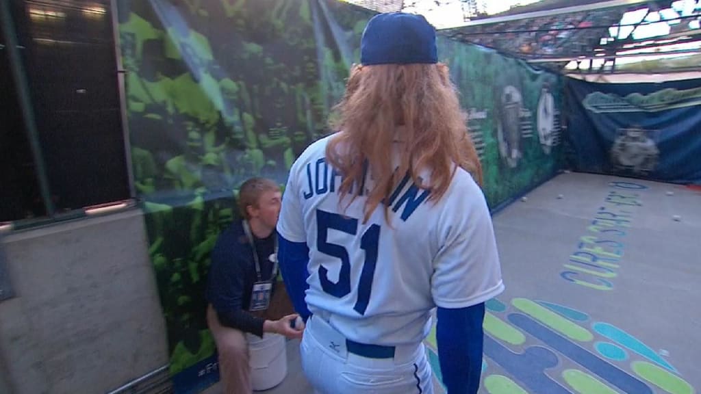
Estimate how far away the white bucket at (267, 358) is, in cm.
217.6
